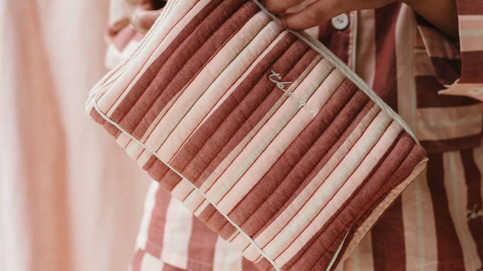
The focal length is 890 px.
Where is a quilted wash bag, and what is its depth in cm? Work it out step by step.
Location: (257, 130)
Edges: (148, 34), (370, 228)
Size in the image = sqrt((370 - 148)^2 + (228 - 34)^2) = 295 px
Real size ≈ 22.4 cm
Depth = focal length * real size / size in the image = 890 * 22.4 / 295 = 67.6 cm
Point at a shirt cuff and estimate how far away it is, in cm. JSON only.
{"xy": [477, 32], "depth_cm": 70.7}
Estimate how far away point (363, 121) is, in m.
0.679
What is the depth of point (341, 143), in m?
0.677
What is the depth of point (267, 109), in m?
0.677
